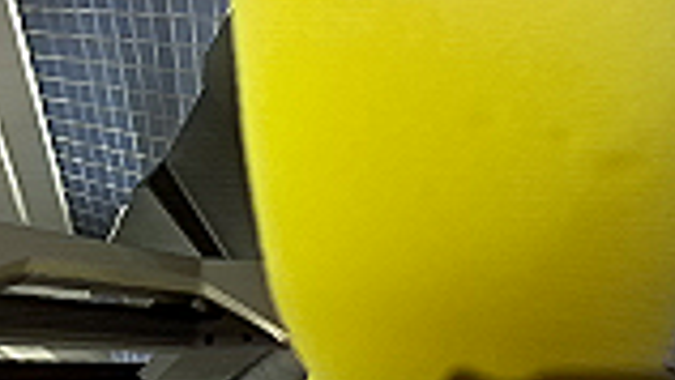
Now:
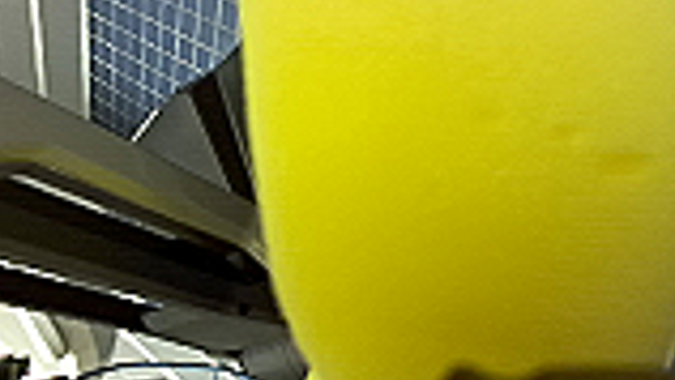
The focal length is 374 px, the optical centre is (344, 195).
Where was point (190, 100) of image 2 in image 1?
[148, 190]
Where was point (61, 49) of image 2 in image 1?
[33, 175]
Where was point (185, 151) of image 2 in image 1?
[156, 234]
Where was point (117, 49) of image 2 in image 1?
[83, 161]
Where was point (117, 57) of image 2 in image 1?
[86, 169]
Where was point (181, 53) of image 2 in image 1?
[140, 149]
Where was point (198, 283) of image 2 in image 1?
[168, 331]
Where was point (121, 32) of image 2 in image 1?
[83, 145]
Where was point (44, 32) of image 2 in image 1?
[14, 165]
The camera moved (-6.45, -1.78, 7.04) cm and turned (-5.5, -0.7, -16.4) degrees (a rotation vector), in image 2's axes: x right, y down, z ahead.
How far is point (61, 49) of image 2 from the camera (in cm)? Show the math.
In image 1: (33, 175)
Lens distortion: small
With the camera's turn undone = (33, 175) rotated by (5.5, 0.7, 16.4) degrees = (58, 52)
Shift in x = 58 − 61 = -3 px, too small to triangulate
Estimated depth ≈ 92.6 cm
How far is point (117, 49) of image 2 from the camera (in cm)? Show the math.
In image 1: (83, 161)
Lens distortion: small
With the camera's turn undone = (83, 161) rotated by (5.5, 0.7, 16.4) degrees = (109, 52)
Shift in x = 109 − 117 = -8 px, too small to triangulate
Estimated depth ≈ 92.9 cm
